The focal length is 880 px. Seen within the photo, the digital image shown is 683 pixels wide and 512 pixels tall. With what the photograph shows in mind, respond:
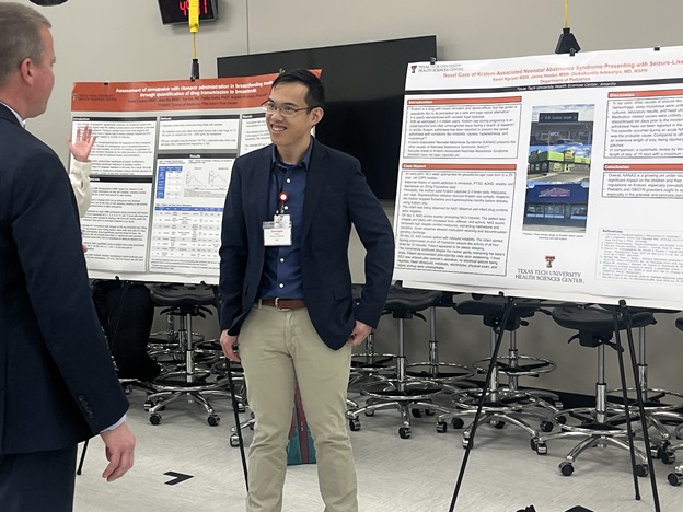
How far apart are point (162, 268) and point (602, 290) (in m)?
2.04

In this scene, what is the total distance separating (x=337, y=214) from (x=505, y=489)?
1711 mm

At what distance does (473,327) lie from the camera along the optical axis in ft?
19.4

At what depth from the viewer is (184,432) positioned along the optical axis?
16.2 feet

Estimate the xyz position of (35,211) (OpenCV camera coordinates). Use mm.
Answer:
(-577, -83, 1626)

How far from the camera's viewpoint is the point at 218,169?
13.5ft

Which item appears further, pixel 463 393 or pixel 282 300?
pixel 463 393

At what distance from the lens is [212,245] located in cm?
407

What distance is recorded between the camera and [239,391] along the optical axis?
5.72 meters

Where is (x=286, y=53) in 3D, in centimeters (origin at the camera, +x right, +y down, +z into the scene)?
(-40, -148, 637)

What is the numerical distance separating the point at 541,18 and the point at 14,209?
451cm

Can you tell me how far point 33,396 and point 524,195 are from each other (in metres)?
2.15

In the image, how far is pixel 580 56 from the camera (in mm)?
3313

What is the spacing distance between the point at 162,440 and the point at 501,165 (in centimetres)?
249

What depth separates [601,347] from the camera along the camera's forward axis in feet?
15.6

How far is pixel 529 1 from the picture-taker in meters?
5.53

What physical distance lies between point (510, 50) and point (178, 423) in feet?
10.1

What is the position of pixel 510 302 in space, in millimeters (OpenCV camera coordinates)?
(641, 177, 3405)

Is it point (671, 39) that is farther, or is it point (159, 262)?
point (671, 39)

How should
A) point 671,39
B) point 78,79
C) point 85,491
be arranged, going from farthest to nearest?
point 78,79 → point 671,39 → point 85,491

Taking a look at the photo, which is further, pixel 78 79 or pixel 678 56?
pixel 78 79

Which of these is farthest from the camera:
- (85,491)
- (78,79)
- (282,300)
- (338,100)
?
(78,79)

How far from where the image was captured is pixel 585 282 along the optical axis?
10.5ft
